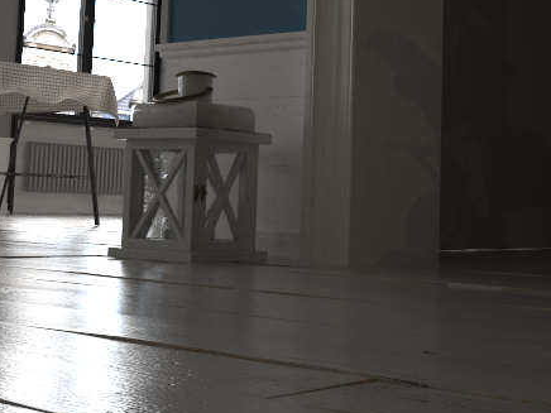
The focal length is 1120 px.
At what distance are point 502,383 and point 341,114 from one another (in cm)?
183

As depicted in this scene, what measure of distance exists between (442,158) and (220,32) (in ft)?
3.81

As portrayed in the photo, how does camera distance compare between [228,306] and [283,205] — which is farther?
[283,205]

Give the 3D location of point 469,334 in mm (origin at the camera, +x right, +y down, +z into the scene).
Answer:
(234, 152, 1369)

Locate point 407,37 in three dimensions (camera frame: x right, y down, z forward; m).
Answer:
(0.35, -0.45, 2.95)

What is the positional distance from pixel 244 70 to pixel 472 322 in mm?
1629

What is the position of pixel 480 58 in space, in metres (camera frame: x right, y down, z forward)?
(0.77, -0.55, 4.13)

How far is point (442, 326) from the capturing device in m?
1.45

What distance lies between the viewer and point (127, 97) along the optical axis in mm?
51432

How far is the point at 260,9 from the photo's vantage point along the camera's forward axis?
3004 mm

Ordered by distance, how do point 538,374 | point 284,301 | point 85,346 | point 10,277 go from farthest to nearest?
point 10,277, point 284,301, point 85,346, point 538,374

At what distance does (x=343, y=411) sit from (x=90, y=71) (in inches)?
367

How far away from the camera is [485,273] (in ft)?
8.81

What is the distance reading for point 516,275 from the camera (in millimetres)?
2613

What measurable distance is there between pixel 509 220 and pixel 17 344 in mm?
3362

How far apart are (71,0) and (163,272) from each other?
4806cm

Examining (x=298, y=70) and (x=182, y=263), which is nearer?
(x=182, y=263)

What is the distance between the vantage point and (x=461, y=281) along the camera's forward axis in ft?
7.55

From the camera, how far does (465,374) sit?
103 centimetres

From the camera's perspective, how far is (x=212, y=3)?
3119 millimetres

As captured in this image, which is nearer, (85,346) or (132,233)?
(85,346)

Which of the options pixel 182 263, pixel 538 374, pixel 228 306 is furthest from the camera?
pixel 182 263

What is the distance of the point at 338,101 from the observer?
279 cm
